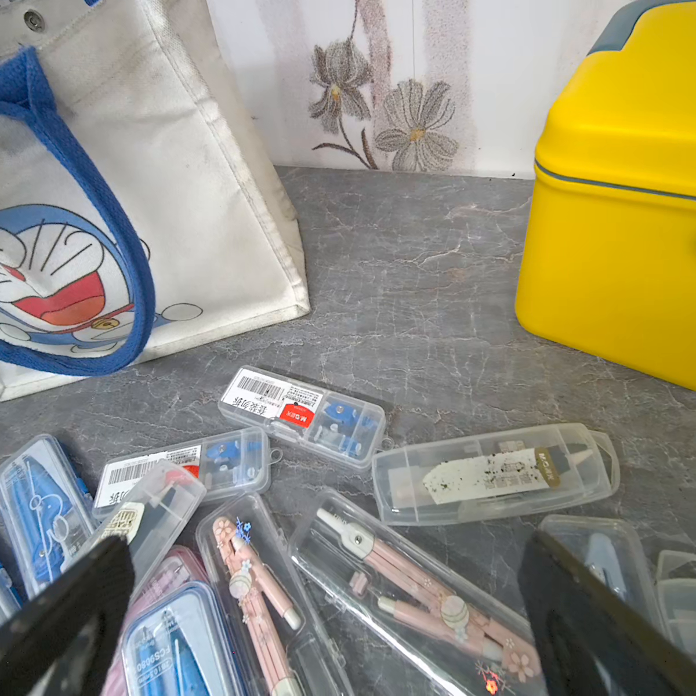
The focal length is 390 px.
Where's the yellow box at (695, 254) relative to the claw, left or right?

Right

what in-plane offset gets the end effector aligned with the canvas bag at (53, 204) in the wrist cam view
Report lengths in inches.

Left: 5.9 in, then up: 2.1 in

Measured only along the gripper's pointing direction, how far away from the fingertips is the canvas bag at (53, 204) (inches)?

6.4 in

Compute the distance along the gripper's forward axis from the finger tips to the yellow box at (695, 254). Report lengths in inches.

4.7 in

